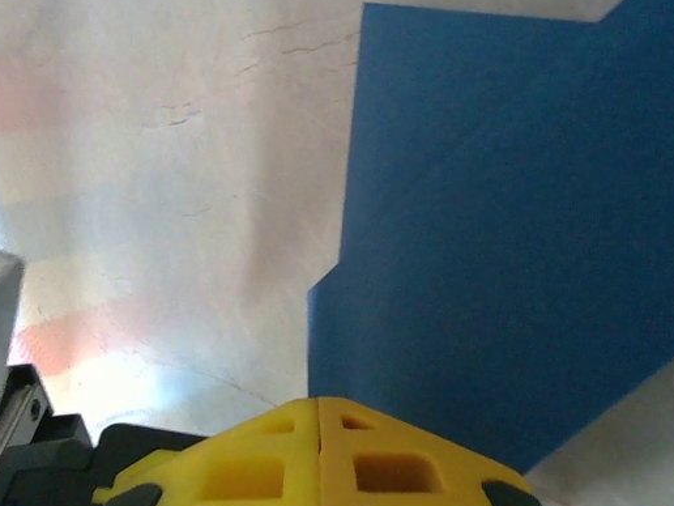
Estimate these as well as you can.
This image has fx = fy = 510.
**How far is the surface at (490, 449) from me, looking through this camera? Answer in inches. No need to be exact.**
3 in from the camera.

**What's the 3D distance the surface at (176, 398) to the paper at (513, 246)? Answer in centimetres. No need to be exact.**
Close to 16 cm.

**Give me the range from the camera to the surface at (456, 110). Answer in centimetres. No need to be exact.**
I'd say 7 cm.

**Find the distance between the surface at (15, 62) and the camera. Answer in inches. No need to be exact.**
Its depth is about 9 in.

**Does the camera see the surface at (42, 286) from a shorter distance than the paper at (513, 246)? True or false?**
False.

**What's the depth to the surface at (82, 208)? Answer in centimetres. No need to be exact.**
Estimated at 21 cm.

